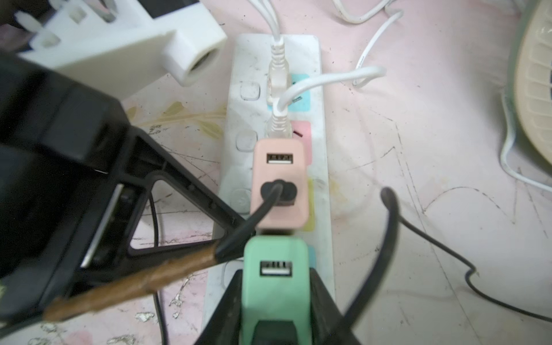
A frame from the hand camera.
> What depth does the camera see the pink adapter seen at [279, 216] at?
3.2in, roughly.
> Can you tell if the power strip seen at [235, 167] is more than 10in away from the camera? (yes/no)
No
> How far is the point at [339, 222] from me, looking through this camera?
6.1in.
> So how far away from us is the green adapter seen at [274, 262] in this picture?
It's about 3.1in away.
